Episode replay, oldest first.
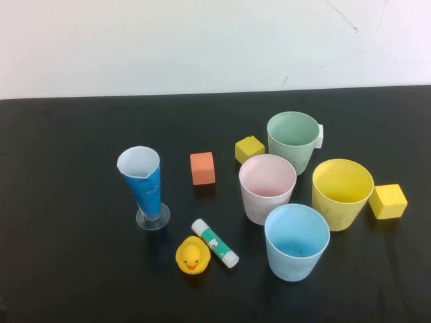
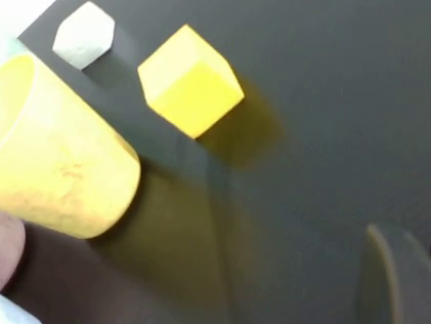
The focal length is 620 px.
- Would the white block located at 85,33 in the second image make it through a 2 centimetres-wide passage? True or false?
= false
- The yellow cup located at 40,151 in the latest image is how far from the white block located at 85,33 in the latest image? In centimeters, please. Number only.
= 18.3
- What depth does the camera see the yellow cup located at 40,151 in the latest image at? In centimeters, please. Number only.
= 28.8
